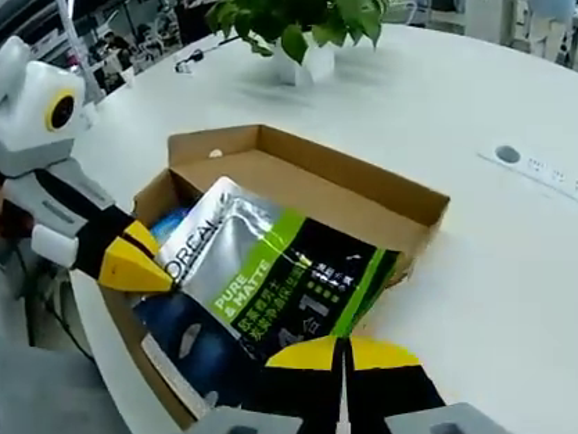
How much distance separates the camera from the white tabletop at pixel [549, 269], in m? about 0.215 m
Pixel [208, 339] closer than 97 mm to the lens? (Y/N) N
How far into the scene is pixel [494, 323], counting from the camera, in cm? about 20.9 cm
